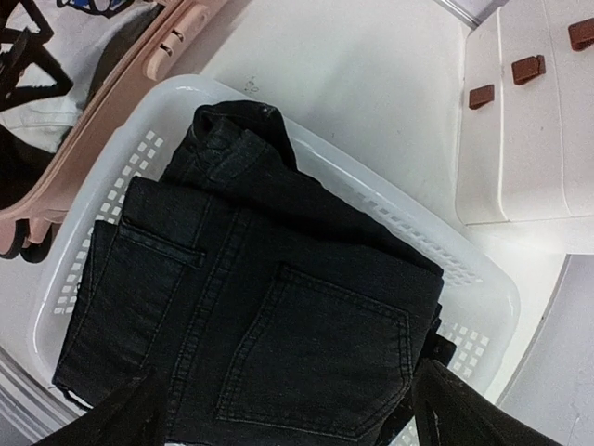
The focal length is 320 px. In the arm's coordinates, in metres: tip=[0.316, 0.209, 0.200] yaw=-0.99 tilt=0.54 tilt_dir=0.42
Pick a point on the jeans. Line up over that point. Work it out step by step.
Jeans: pixel (279, 308)
Spot straight below the gripper: (276, 315)
Error right in the picture ~ 0.002 m
Error up in the picture ~ 0.003 m
Picture right, in the arm's axes = (cos(yaw), sin(yaw)) = (cos(-0.99), sin(-0.99)) = (0.549, -0.836)
Picture up, in the arm's axes = (-sin(yaw), cos(yaw)) = (0.836, 0.549)
Move = error right * picture right + error up * picture up = 0.002 * (0.549, -0.836) + 0.003 * (0.836, 0.549) = (0.004, 0.000) m
New position = tip + move = (0.316, 0.209) + (0.004, 0.000) = (0.320, 0.209) m
Distance to move = sqrt(0.004**2 + 0.000**2) = 0.004 m
Already lined up (within 0.02 m)? 0.004 < 0.02, so yes
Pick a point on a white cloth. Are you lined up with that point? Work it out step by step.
White cloth: pixel (42, 121)
Spot straight below the gripper: (276, 315)
Error right in the picture ~ -0.240 m
Error up in the picture ~ 0.173 m
Picture right, in the arm's axes = (cos(yaw), sin(yaw)) = (cos(-0.99), sin(-0.99)) = (0.549, -0.836)
Picture up, in the arm's axes = (-sin(yaw), cos(yaw)) = (0.836, 0.549)
Move = error right * picture right + error up * picture up = -0.240 * (0.549, -0.836) + 0.173 * (0.836, 0.549) = (0.013, 0.296) m
New position = tip + move = (0.316, 0.209) + (0.013, 0.296) = (0.329, 0.505) m
Distance to move = sqrt(0.013**2 + 0.296**2) = 0.296 m
Lined up (within 0.02 m)? 0.296 >= 0.02, so no
